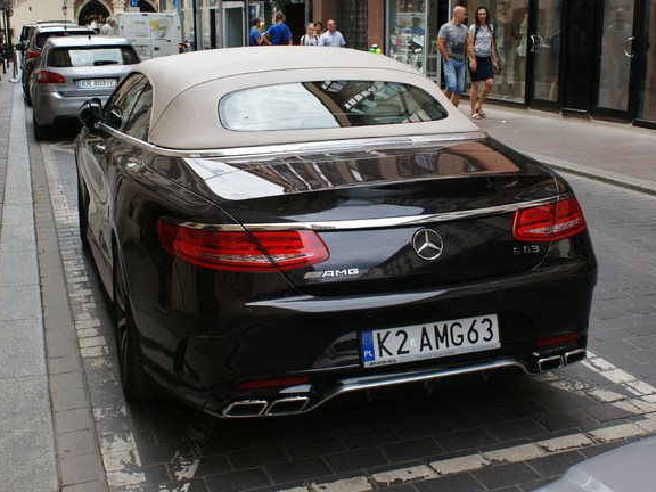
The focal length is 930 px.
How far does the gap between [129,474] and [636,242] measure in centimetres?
527

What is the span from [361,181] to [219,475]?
4.24 feet

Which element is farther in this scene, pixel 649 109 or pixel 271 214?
pixel 649 109

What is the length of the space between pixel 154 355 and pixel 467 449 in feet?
4.46

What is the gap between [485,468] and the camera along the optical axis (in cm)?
370

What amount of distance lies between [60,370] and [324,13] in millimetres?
25335

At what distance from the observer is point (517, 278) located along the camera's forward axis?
3.70 meters

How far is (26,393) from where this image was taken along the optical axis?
4.50 metres

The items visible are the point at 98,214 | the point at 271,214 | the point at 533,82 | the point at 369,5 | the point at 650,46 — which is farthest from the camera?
the point at 369,5

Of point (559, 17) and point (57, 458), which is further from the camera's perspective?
point (559, 17)

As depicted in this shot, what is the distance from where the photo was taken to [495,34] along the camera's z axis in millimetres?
18889

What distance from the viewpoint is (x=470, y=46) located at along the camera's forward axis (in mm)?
15818

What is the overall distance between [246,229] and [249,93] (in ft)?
4.62

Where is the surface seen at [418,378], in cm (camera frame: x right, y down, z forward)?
(35, 51, 356)

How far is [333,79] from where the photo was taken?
4.81 meters

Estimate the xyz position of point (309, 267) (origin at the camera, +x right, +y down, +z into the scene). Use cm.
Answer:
(-7, 8, 342)

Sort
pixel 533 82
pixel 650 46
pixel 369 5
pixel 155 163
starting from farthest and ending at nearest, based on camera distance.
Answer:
1. pixel 369 5
2. pixel 533 82
3. pixel 650 46
4. pixel 155 163

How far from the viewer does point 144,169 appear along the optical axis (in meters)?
4.38

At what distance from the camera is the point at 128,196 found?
4.33m

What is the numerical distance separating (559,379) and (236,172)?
6.47 ft

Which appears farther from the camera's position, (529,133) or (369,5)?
(369,5)

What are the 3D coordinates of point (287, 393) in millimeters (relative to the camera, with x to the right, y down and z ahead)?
(-150, 548, 3458)

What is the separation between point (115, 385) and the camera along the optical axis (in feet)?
15.3
